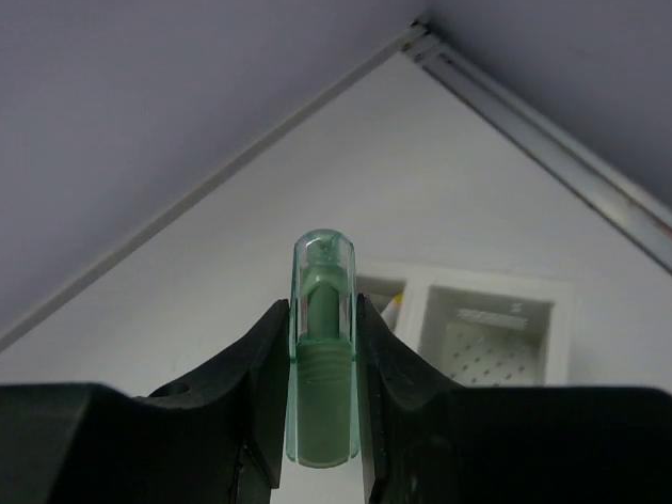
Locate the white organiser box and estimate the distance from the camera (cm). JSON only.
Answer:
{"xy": [497, 316], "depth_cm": 27.9}

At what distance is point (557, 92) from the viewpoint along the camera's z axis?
437mm

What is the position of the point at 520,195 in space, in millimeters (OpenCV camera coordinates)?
(185, -56, 421)

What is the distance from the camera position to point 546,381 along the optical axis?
23.3 centimetres

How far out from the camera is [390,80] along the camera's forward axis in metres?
0.55

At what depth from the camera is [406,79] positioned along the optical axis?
53.7 centimetres

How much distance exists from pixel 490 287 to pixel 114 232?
526 mm

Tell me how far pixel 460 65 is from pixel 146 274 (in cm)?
48.6

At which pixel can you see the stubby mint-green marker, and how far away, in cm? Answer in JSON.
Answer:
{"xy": [321, 348], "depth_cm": 13.1}

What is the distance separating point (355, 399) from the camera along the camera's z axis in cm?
12.7

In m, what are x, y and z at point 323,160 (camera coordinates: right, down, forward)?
(-0.015, -0.114, 0.529)

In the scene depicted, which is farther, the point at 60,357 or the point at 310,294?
the point at 60,357

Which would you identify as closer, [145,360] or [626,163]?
[626,163]

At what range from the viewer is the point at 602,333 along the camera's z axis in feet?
1.14

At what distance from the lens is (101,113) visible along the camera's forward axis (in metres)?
0.47

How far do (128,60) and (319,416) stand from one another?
1.507 ft

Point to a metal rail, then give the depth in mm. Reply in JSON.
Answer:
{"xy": [550, 135], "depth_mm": 451}

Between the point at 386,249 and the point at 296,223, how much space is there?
0.12 m

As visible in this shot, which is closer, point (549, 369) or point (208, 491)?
point (208, 491)

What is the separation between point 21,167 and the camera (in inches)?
18.46
